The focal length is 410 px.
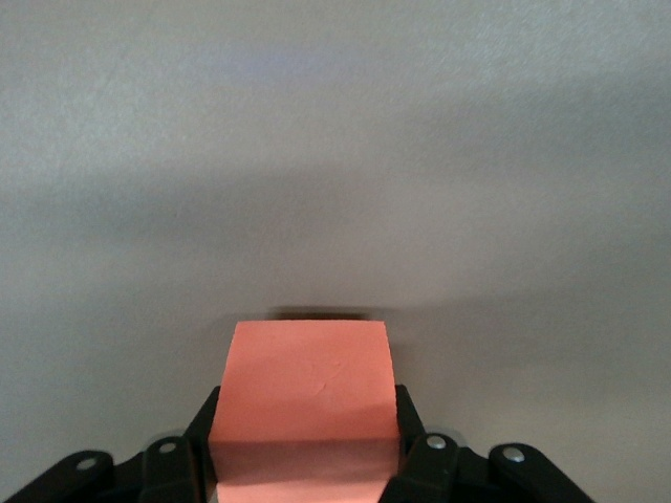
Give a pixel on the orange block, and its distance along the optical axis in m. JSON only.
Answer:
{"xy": [305, 381], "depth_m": 0.143}

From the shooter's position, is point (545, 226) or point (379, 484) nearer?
point (379, 484)

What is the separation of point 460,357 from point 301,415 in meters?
0.10

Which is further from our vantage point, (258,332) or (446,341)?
(446,341)

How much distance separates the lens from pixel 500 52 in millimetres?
152

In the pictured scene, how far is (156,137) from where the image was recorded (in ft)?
0.55

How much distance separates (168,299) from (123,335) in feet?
0.11

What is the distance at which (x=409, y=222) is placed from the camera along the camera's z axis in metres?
0.17

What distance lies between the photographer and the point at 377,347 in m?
0.16

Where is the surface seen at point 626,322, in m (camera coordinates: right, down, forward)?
(0.133, 0.032, 0.185)

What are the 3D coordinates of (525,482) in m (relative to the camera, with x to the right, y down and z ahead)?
(0.044, 0.054, 0.094)

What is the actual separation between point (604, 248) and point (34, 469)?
1.028 ft

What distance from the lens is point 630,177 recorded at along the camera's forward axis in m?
0.17

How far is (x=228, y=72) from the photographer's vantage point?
0.519 ft

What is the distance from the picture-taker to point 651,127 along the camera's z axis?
158mm

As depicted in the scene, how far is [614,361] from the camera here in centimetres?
19.2

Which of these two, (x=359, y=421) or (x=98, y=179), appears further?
(x=98, y=179)

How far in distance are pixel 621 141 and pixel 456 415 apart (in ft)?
0.47
